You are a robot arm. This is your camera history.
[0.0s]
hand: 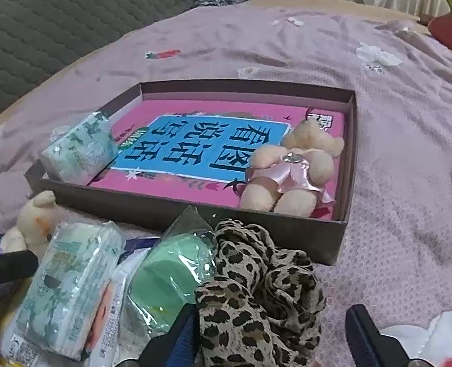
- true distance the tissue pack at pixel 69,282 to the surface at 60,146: 14.6 centimetres
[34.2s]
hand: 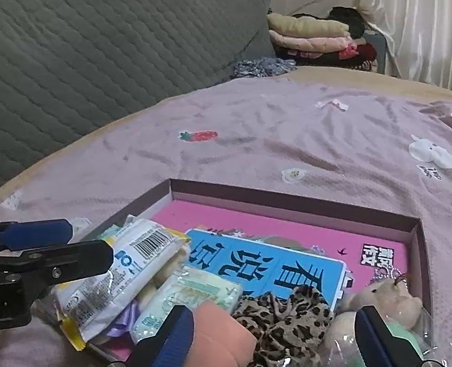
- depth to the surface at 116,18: 76.0 centimetres
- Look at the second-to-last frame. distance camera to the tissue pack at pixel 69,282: 12.7 centimetres
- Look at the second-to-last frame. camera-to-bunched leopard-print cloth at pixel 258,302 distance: 11.0 centimetres
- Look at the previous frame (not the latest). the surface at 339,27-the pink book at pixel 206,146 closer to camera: the pink book at pixel 206,146
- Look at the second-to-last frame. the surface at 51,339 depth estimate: 10.8 centimetres
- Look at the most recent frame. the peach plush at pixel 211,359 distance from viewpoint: 11.7 centimetres
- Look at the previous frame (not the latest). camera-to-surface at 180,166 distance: 26.3 centimetres
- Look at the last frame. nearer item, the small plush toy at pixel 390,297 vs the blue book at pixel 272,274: the small plush toy
